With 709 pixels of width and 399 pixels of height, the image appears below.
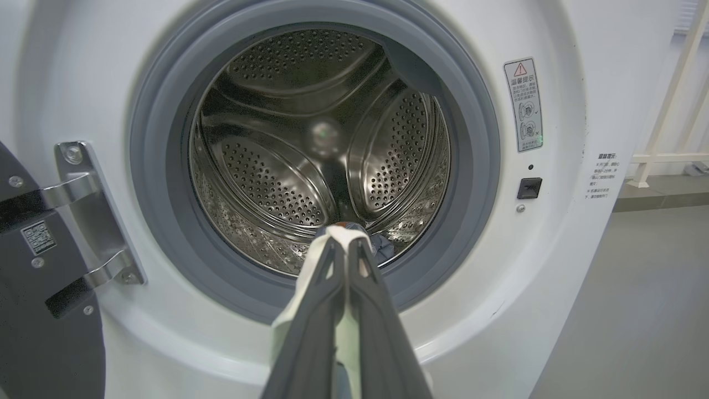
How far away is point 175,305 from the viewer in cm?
27.7

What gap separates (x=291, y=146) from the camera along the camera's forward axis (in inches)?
23.35

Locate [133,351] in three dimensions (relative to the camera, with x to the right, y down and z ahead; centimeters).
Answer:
(-22.6, 16.4, 26.9)

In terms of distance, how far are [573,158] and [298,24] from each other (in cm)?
27.5

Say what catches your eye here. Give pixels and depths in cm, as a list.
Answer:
- washing machine (554,266): 30.1 cm

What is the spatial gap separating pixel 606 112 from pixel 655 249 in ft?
3.65

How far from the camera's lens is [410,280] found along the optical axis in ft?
1.05

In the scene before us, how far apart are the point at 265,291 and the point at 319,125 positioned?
14.23 inches

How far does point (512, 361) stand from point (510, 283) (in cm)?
13.5

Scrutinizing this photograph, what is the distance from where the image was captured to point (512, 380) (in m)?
0.38

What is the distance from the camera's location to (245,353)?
31.3 centimetres

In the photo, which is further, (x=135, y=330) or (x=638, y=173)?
(x=638, y=173)

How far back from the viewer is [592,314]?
2.211 feet

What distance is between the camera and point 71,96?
0.19 m

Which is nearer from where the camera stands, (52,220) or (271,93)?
(52,220)

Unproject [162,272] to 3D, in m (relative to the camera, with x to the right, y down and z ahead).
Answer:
(-0.186, 0.078, 0.261)

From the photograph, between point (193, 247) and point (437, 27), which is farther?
point (193, 247)

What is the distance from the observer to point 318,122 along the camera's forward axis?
56.8cm
